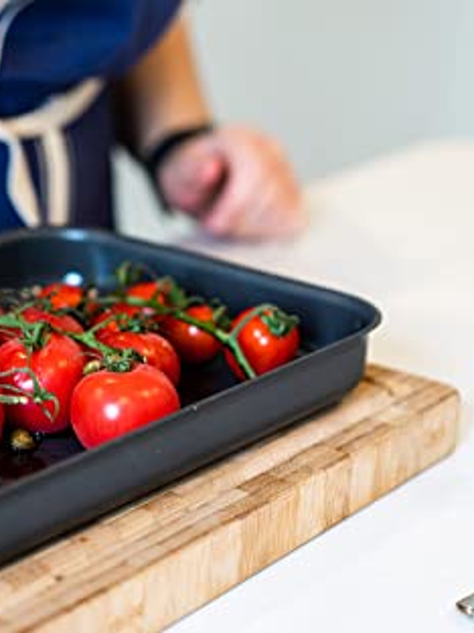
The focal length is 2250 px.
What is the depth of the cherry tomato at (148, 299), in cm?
122.4
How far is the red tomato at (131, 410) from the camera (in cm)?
106.0
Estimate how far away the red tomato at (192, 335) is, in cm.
119.3
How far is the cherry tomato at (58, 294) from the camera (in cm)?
121.7
